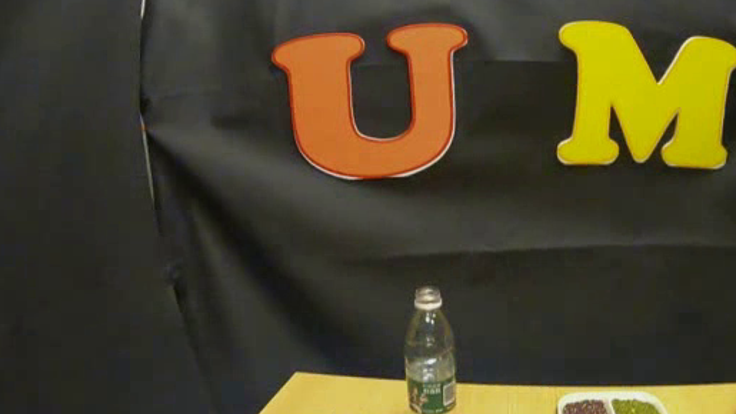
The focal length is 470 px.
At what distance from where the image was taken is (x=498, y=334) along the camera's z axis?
71.1 cm

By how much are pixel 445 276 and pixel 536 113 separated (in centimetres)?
32.9

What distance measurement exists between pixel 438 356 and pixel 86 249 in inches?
22.47

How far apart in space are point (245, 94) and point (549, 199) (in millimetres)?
531

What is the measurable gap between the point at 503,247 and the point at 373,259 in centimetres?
21.0

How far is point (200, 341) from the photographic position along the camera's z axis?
2.616ft

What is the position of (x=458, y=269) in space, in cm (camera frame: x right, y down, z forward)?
(14.3, 11.1, 71.1)

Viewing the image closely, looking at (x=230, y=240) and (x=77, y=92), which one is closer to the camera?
(x=77, y=92)

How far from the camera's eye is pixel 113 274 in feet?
2.21

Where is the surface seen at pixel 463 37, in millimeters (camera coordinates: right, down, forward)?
(136, -309, 663)

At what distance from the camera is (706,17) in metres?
0.56

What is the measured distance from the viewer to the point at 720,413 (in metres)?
0.42

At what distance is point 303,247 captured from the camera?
750 millimetres

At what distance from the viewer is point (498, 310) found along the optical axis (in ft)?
2.32

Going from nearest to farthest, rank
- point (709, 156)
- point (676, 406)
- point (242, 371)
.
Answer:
point (676, 406) → point (709, 156) → point (242, 371)

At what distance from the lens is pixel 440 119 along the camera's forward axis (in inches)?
27.09

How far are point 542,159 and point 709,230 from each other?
325mm

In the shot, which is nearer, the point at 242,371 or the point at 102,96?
the point at 102,96

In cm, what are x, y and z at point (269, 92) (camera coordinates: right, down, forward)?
(-16.6, -22.3, 73.4)

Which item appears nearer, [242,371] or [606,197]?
[606,197]

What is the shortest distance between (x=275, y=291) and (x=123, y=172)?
0.36 metres

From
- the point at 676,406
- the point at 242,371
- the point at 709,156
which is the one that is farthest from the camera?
the point at 242,371

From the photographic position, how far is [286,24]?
714 millimetres
